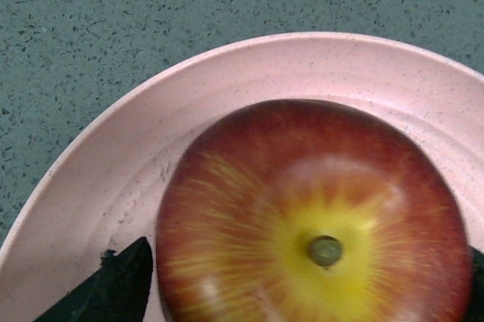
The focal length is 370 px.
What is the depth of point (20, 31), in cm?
16.1
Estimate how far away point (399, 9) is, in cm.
18.2
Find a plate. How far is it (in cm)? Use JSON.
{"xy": [334, 67], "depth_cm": 14.1}
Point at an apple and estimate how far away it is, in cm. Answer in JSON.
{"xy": [316, 252], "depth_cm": 6.9}
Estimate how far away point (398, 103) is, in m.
0.147
